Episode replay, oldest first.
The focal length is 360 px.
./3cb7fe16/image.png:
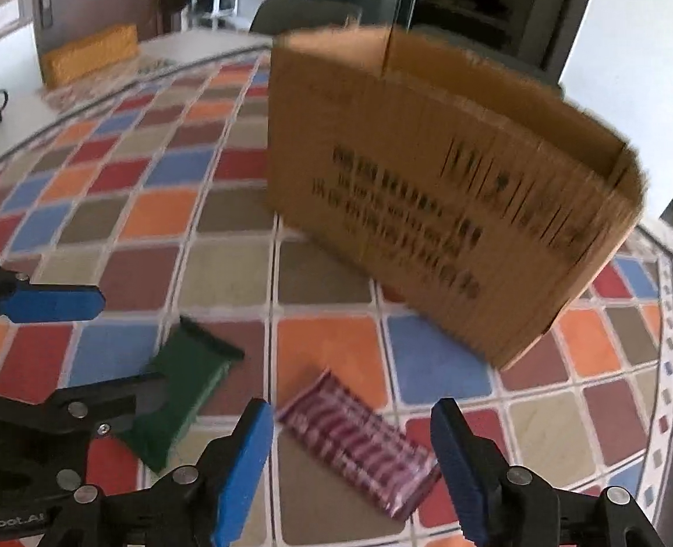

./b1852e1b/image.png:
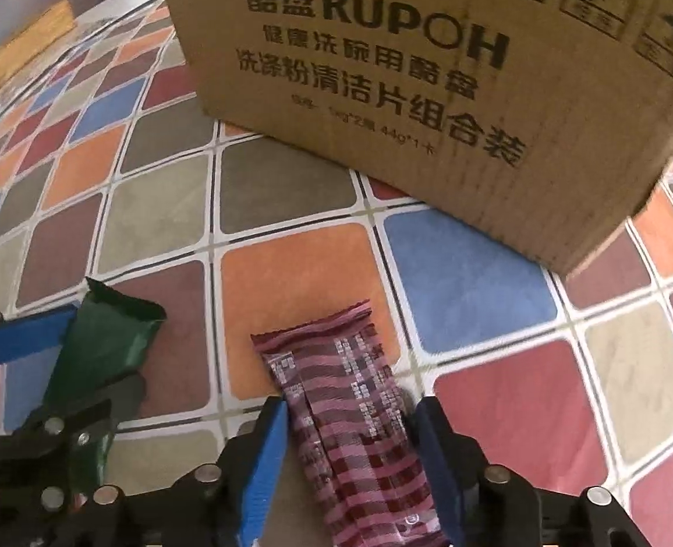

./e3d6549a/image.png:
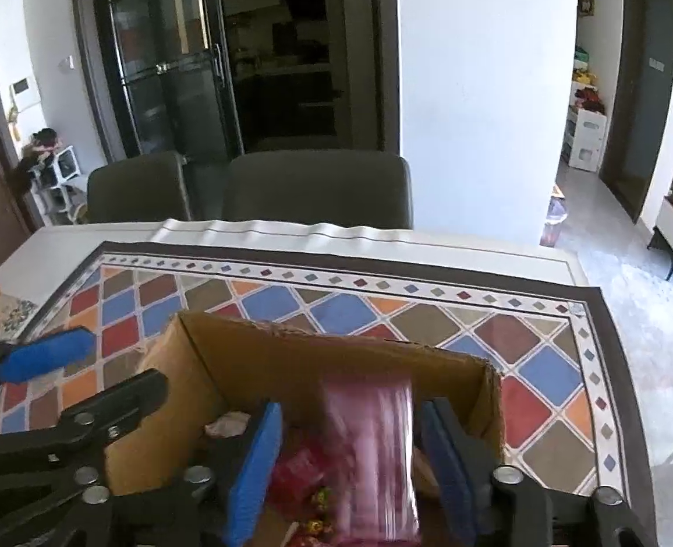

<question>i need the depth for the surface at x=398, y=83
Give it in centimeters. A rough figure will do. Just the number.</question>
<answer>109</answer>
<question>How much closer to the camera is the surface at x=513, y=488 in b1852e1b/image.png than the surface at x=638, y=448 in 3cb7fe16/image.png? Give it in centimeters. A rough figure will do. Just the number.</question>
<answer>12</answer>
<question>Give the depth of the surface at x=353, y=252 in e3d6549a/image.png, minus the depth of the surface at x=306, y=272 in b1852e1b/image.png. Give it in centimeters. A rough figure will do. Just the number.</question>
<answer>41</answer>
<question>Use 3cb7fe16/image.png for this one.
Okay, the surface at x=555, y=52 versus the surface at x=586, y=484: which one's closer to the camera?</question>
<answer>surface at x=586, y=484</answer>
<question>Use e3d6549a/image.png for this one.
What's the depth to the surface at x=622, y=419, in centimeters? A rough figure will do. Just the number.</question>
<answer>28</answer>
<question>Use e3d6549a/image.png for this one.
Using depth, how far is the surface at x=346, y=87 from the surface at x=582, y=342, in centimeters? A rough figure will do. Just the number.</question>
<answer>135</answer>
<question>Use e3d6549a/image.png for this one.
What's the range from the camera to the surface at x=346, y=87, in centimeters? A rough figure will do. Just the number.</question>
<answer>137</answer>
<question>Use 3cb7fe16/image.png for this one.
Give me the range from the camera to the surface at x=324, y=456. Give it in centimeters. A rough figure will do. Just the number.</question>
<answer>17</answer>
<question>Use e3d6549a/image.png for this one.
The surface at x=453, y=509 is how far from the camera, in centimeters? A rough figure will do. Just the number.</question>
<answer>7</answer>
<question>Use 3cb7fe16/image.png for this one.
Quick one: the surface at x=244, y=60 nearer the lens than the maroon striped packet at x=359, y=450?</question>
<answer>No.</answer>
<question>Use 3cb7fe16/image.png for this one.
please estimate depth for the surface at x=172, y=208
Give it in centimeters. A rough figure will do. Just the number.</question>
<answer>30</answer>
